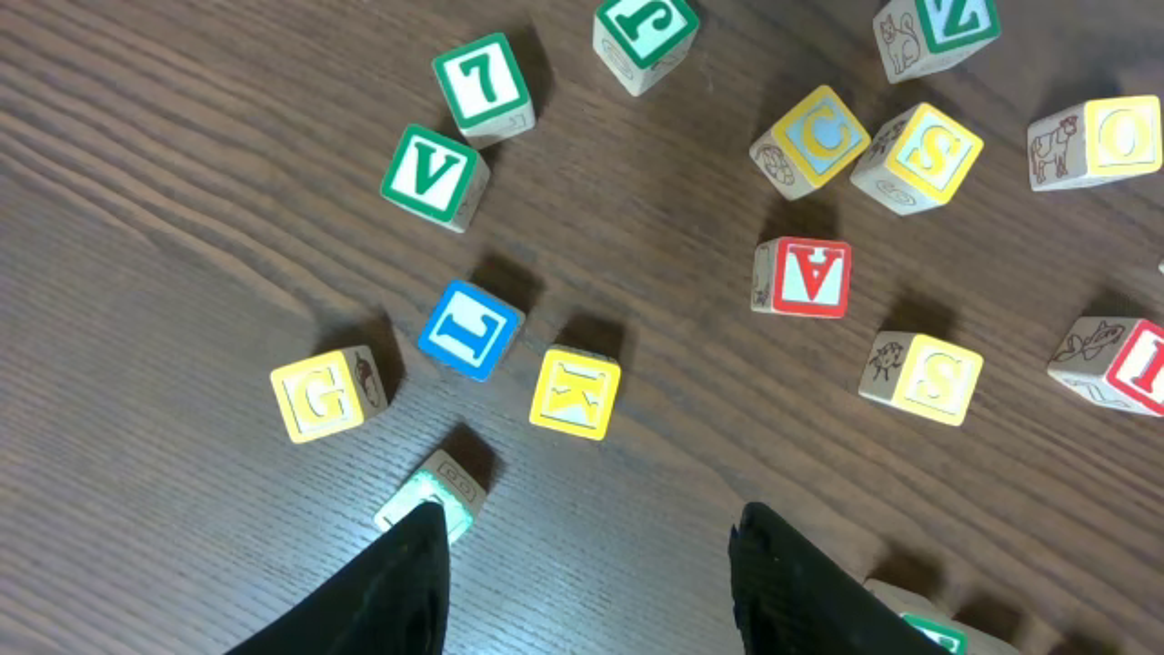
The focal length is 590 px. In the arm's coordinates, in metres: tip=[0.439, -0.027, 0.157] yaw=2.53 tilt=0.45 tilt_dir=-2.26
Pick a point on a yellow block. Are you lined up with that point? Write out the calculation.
Yellow block: pixel (579, 375)
Where the gripper would land: (569, 413)
Gap right in the picture: about 0.003 m
Gap up in the picture: about 0.015 m
Picture right, in the arm's axes = (cos(yaw), sin(yaw)) = (cos(2.53), sin(2.53)) = (-0.819, 0.574)
Picture up, in the arm's axes = (-sin(yaw), cos(yaw)) = (-0.574, -0.819)
Move = gap right * picture right + gap up * picture up = 0.003 * (-0.819, 0.574) + 0.015 * (-0.574, -0.819) = (-0.011, -0.011) m
Goal = tip + move = (0.439, -0.027) + (-0.011, -0.011) = (0.428, -0.038) m
Distance to move = sqrt((-0.011)^2 + (-0.011)^2) = 0.016 m
Lined up (within 0.02 m)? 0.016 < 0.02, so yes
